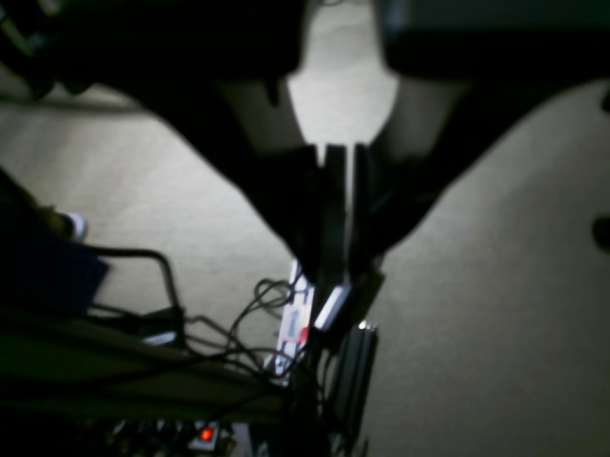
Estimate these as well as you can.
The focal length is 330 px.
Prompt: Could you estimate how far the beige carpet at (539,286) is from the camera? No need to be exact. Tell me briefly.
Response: 67 cm, roughly.

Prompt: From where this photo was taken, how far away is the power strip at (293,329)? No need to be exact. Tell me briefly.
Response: Estimated at 72 cm.

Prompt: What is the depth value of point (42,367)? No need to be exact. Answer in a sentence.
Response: It's 22 cm away.

